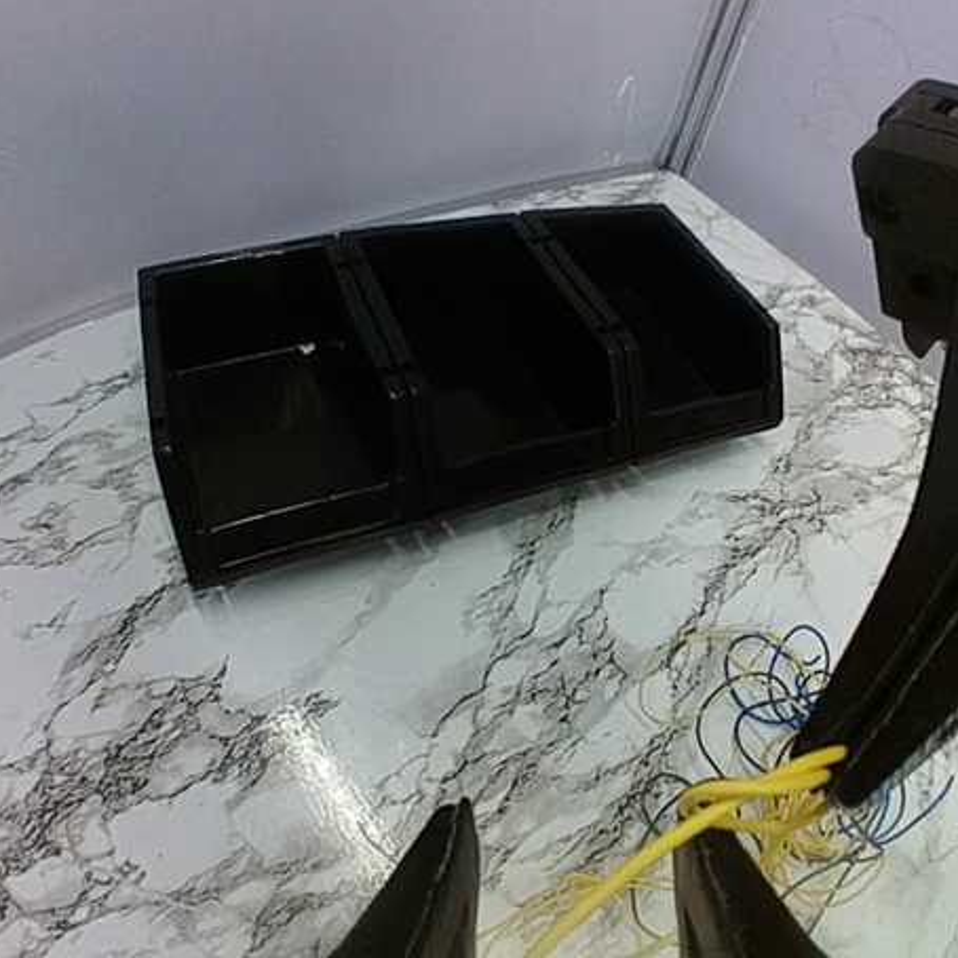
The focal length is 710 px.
(1) Sharing only one half of the picture, left or right, which half would mostly leave out the marble?
1) left 2) right
Solution: 2
(2) Should a centred tool travel towards or away from the left side of the frame to grab the marble?
1) away from 2) towards
Solution: 2
